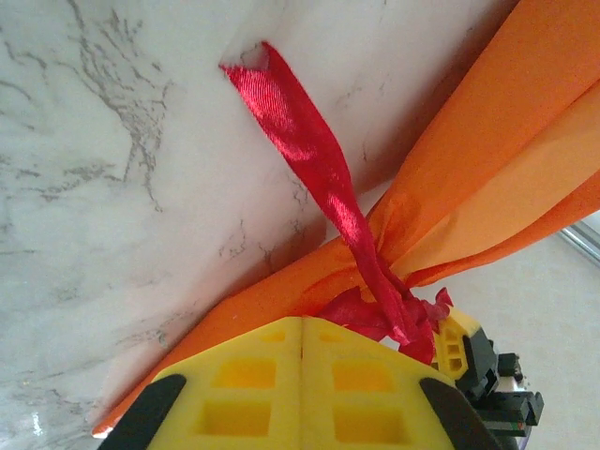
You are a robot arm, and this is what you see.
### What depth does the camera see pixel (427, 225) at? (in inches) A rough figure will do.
That's 7 in.

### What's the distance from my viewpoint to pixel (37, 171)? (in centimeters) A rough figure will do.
It's roughly 9 cm from the lens.

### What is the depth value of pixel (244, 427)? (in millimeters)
I'd estimate 61 mm.

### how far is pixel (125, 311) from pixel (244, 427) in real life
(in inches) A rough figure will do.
Straight line: 5 in.

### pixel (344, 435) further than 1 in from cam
yes

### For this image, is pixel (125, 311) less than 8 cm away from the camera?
no

